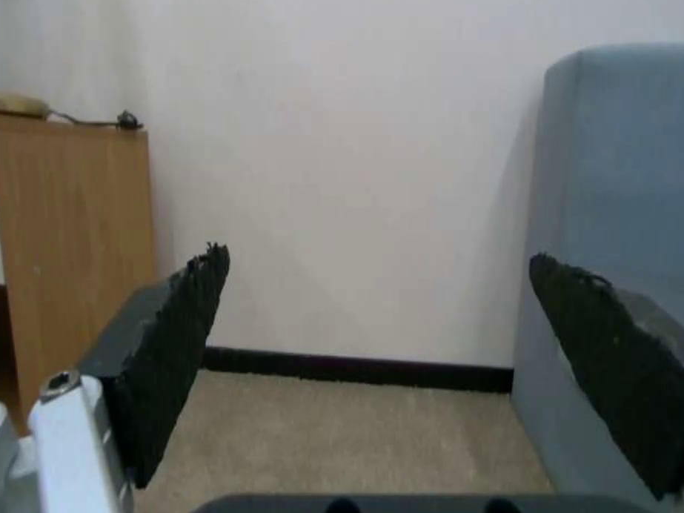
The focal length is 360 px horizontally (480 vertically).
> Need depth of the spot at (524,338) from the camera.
Approximately 77.9 centimetres.
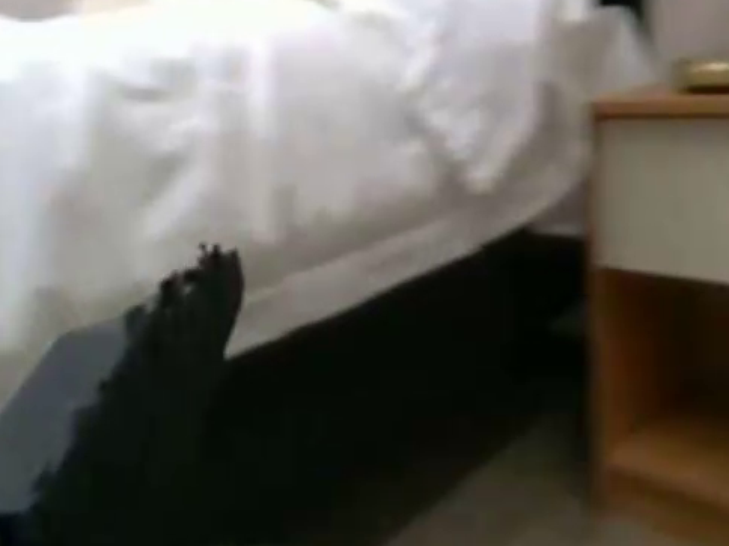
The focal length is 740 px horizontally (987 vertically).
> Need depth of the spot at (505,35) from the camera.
Approximately 75.6 centimetres.
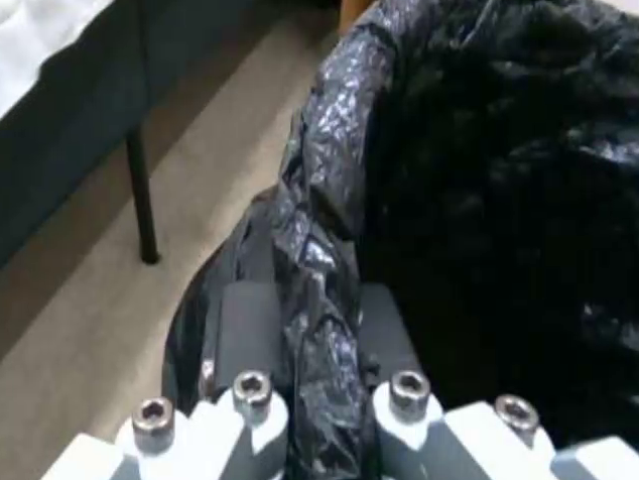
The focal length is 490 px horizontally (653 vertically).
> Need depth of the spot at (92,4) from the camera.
Approximately 40.4 centimetres.
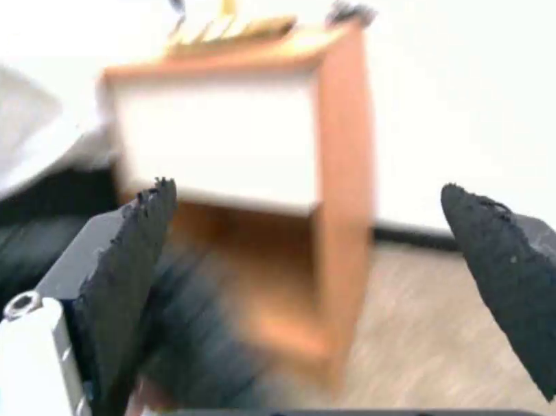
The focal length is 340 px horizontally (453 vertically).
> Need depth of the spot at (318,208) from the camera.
Approximately 45.9 centimetres.
